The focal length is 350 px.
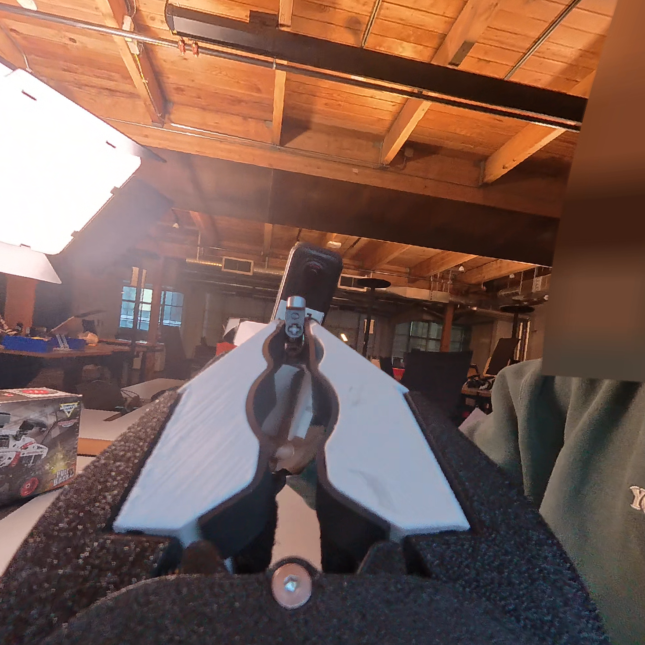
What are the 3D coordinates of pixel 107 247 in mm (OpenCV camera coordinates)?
(-397, -130, 643)

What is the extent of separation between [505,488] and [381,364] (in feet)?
16.327

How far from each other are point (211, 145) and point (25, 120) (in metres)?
4.041

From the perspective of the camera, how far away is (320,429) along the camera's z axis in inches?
6.93

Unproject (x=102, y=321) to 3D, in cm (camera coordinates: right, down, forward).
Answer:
(-270.0, 3.0, 416.7)

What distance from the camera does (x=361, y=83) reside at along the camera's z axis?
2902 millimetres

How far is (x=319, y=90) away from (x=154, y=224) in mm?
3640

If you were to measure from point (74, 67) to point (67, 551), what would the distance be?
193.67 inches

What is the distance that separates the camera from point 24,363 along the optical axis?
2.711 m

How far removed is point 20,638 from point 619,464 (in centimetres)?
36.0

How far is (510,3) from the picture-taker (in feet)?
9.056

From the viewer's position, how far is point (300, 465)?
0.675 ft

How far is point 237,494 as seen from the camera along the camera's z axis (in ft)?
0.212

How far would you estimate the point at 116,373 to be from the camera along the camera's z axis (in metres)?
3.874

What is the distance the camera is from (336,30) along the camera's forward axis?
3041 millimetres

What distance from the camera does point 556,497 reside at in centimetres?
30.1

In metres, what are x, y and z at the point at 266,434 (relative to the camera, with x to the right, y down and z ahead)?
(-0.025, 0.049, 0.145)
